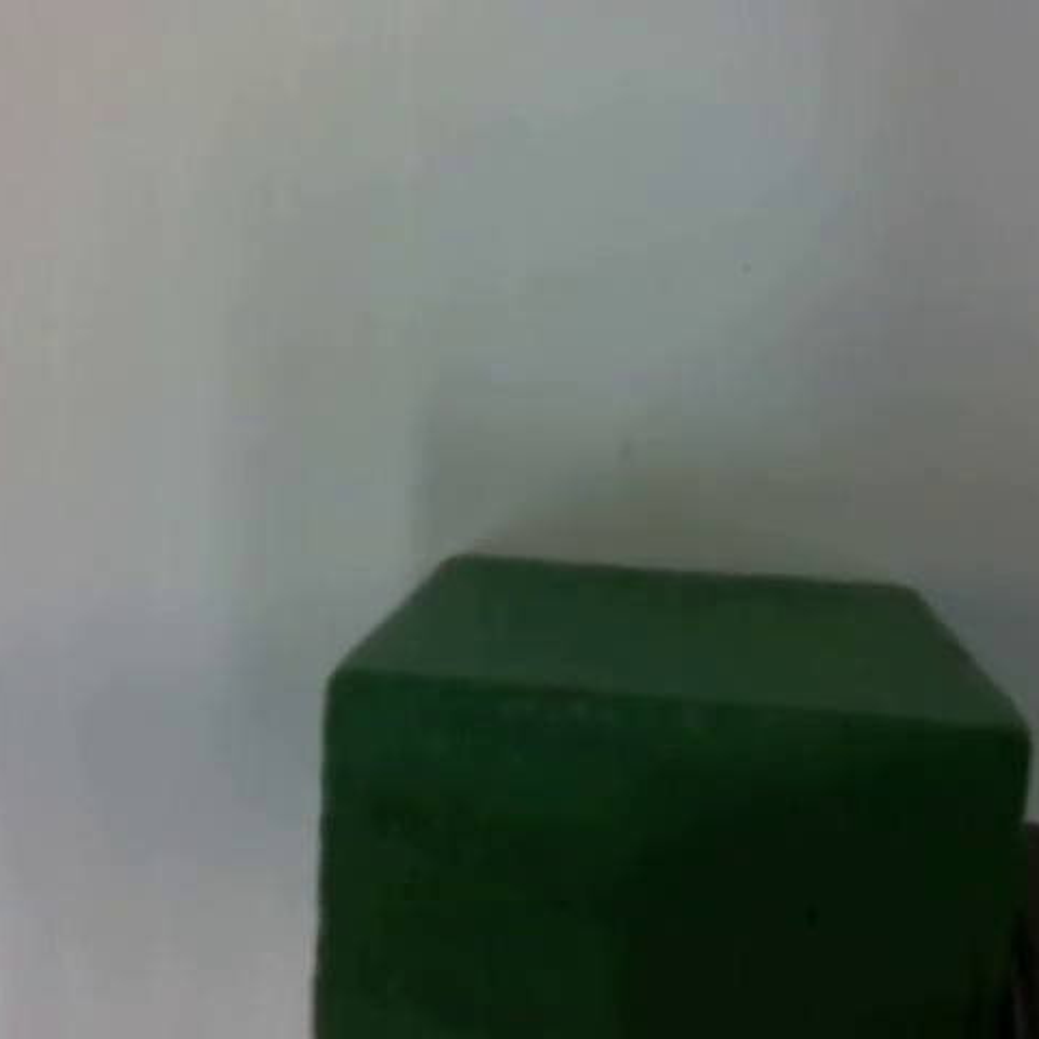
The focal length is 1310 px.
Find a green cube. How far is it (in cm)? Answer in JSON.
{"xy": [637, 801], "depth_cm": 9.4}
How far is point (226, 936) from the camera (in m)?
0.157
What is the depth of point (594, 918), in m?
0.095
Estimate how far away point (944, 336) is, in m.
0.135
